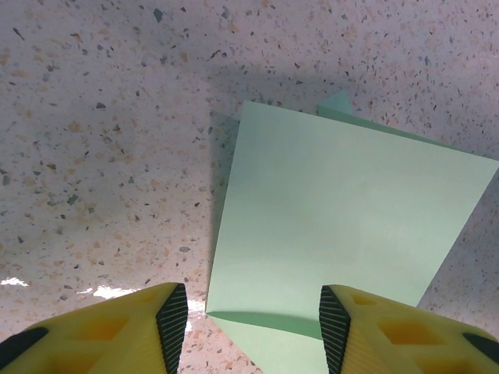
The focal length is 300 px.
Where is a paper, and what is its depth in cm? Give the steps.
Position in the image: (335, 202)
Endpoints: (220, 228), (432, 277)
Size in the image = √((432 - 220)² + (277 - 228)²) = 218 px
Actual size ≈ 9.1 cm
Depth = focal length · actual size / size in the image = 300 · 9.1 / 218 = 12.5 cm
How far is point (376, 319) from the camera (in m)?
0.067
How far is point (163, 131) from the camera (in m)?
0.119
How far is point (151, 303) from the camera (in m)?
0.074
